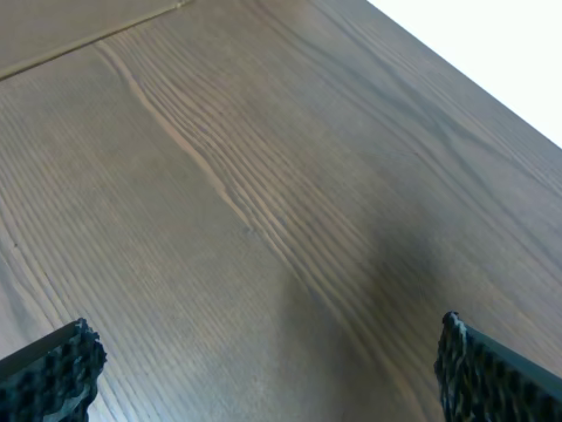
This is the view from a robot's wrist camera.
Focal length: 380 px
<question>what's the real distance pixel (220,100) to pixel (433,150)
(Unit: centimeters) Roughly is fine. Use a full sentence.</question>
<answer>Measured in 3D, the distance from pixel (220,100) to pixel (433,150) is 24 cm.</answer>
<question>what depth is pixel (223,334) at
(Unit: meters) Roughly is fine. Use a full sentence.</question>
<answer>In this image, the depth of pixel (223,334) is roughly 0.30 m.</answer>
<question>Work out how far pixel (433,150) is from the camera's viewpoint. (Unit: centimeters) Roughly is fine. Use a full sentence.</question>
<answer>The camera sees pixel (433,150) at a depth of 42 cm.</answer>
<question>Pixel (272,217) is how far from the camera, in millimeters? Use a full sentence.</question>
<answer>The z-distance from the camera to pixel (272,217) is 354 mm.</answer>
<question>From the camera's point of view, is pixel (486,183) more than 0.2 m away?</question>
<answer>Yes</answer>
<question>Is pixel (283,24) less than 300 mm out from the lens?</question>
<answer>No</answer>
